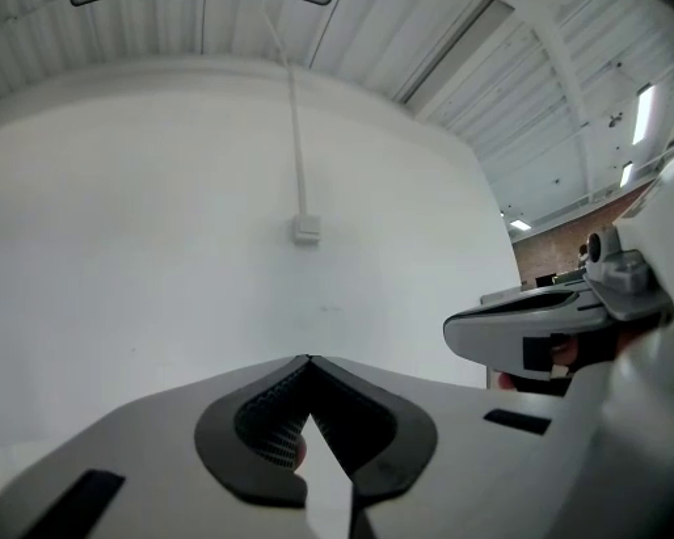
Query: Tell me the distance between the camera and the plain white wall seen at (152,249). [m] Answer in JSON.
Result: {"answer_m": 0.415}
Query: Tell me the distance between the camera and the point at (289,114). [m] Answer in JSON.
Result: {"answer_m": 0.737}
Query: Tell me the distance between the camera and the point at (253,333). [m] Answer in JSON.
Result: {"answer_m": 0.510}
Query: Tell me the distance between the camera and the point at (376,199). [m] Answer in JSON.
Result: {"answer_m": 0.841}
